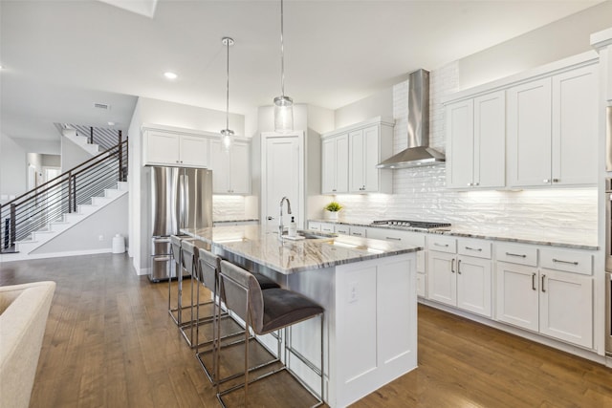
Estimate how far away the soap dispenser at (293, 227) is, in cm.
268.0
